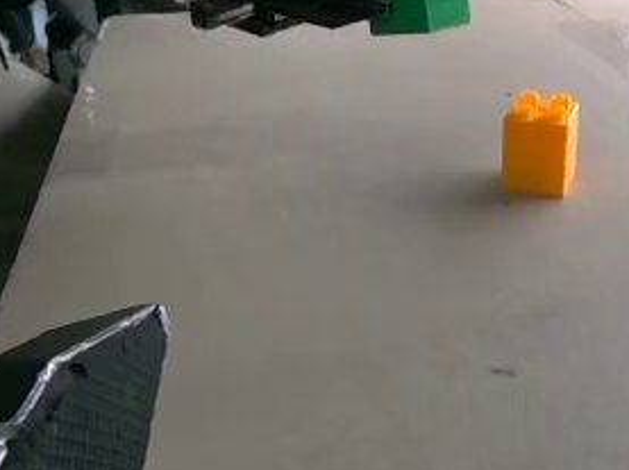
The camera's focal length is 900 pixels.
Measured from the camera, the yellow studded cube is 409 mm away.
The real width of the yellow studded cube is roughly 34 mm.
